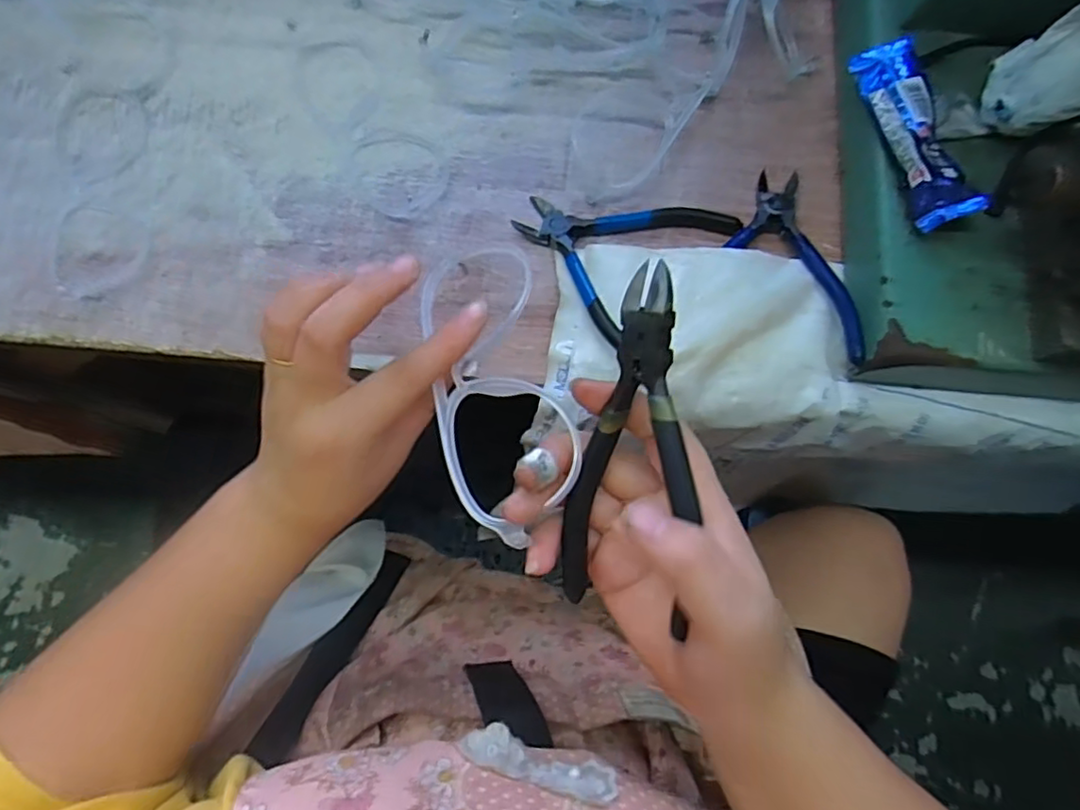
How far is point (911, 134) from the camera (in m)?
0.321
